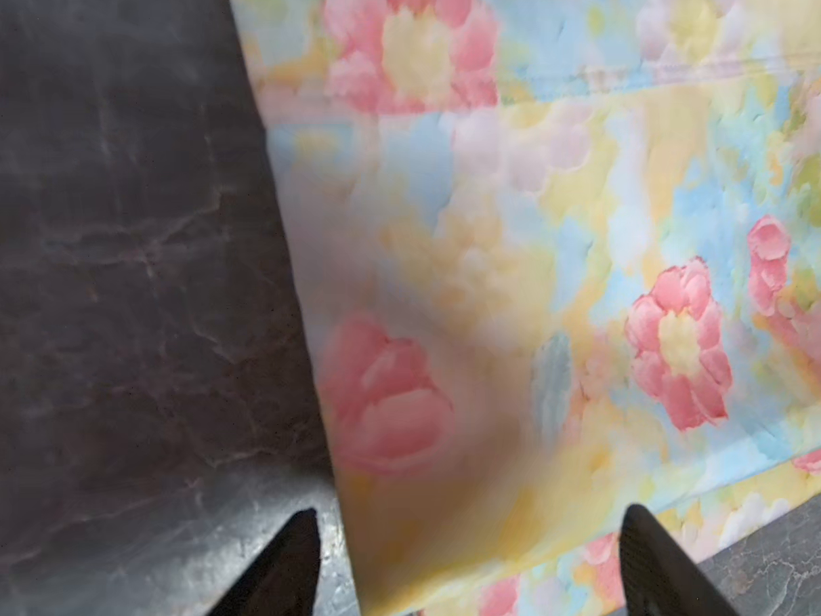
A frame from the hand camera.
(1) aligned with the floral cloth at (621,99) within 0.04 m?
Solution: no
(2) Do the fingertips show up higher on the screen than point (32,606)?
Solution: yes
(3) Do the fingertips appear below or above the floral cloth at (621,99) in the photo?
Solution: below
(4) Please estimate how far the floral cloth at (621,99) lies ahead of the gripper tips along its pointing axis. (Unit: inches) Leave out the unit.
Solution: 3.3
